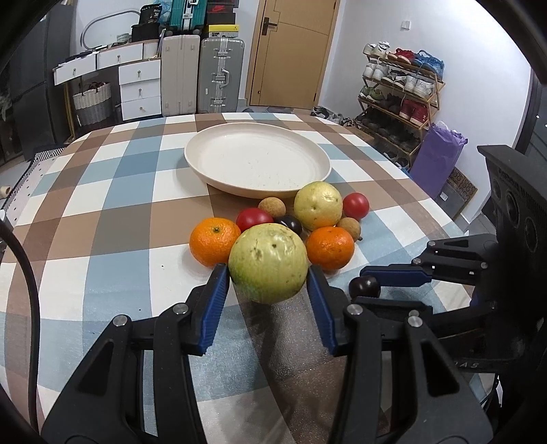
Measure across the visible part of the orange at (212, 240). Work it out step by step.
Real span ~ 3.8 cm
Edge pixels: (201, 263), (223, 218)
Span in the image = sqrt((223 - 201)**2 + (263 - 218)**2) = 50 px
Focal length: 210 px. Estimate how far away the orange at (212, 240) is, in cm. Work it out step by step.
Depth = focal length * real span / span in the image = 210 * 3.8 / 50 = 16.0 cm
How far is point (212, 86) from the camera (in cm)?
141.2
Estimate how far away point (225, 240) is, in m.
0.147
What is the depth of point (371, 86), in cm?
146.3
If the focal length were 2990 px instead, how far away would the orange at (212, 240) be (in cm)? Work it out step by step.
Depth = focal length * real span / span in the image = 2990 * 3.8 / 50 = 227.2 cm
